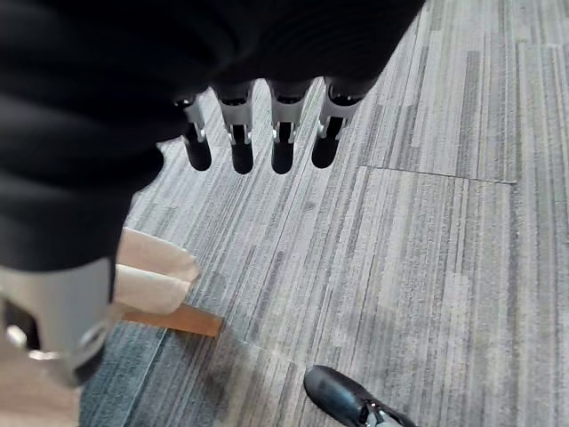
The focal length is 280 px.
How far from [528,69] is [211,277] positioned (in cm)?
90.8

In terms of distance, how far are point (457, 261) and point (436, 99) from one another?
0.42m

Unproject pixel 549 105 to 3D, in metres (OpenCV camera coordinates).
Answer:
(0.611, -0.279, 0.620)

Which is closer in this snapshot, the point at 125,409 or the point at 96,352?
the point at 96,352

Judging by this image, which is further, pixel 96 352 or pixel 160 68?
pixel 96 352

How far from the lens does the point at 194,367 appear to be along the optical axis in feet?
1.84

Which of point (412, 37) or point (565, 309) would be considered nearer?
point (565, 309)

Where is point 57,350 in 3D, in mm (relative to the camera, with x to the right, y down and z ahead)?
(-68, 38, 86)

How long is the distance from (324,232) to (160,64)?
58.5cm

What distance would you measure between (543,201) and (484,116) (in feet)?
0.77

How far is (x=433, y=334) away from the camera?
0.49m

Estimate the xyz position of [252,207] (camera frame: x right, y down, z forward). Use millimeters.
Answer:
(-63, -54, 690)

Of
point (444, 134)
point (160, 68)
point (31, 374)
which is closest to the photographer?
point (160, 68)

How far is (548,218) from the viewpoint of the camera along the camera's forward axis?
52.2 cm

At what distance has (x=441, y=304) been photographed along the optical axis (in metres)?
0.51

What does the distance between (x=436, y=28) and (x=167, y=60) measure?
3.356 feet

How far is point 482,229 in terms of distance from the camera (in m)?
0.54

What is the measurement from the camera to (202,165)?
0.18 meters

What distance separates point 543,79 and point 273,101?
33.81 inches

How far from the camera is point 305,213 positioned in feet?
2.14

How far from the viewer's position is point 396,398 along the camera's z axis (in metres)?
0.47

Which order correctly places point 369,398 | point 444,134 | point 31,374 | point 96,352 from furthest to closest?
point 444,134
point 369,398
point 31,374
point 96,352

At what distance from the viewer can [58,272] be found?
69 mm
